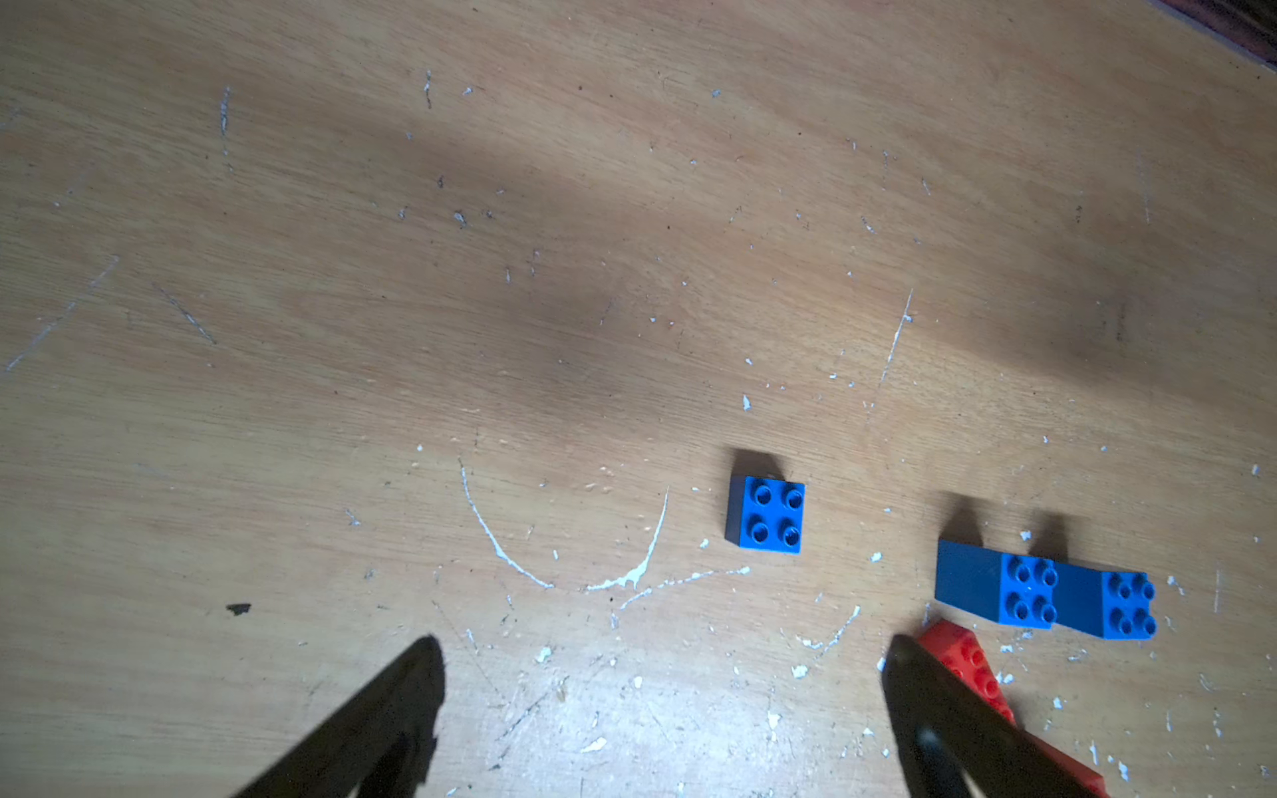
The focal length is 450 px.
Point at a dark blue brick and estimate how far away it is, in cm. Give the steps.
Pixel: (765, 503)
Edges: (728, 511), (802, 518)
Size in pixels = √((802 − 728)² + (518 − 511)²) = 74 px
Real size ≈ 3.6 cm
Distance = focal length × real size / size in pixels = 450 × 3.6 / 74 = 21.9 cm
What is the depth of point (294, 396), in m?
0.20
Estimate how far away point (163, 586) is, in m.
0.18
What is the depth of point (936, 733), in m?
0.08
